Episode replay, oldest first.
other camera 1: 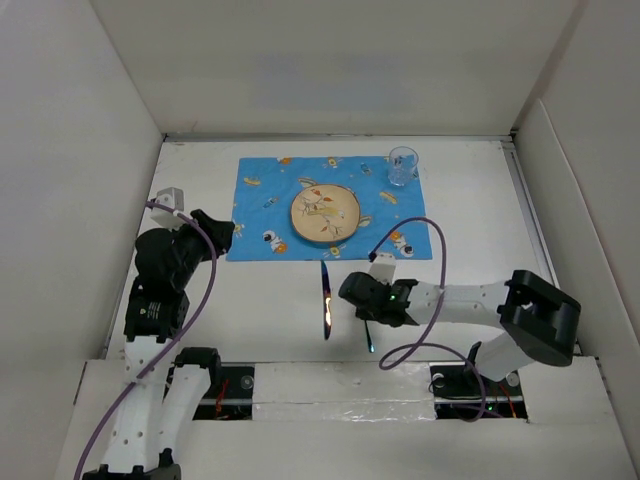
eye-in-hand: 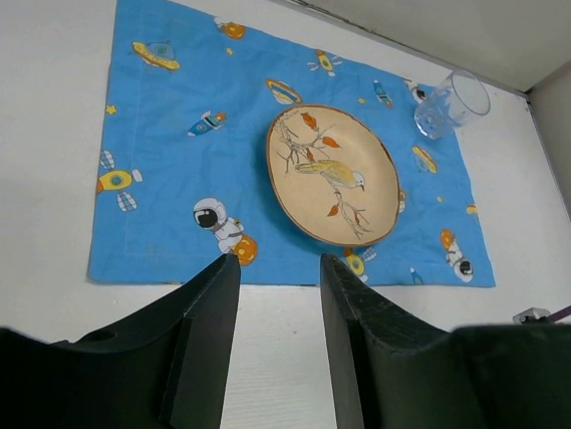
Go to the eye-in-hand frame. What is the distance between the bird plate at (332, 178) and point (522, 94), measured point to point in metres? 0.659 meters
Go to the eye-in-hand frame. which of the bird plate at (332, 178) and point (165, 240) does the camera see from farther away the bird plate at (332, 178)
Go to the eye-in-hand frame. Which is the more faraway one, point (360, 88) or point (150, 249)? point (360, 88)
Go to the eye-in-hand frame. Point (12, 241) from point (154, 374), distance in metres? 0.341 meters
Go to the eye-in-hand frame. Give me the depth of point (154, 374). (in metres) 0.060 meters
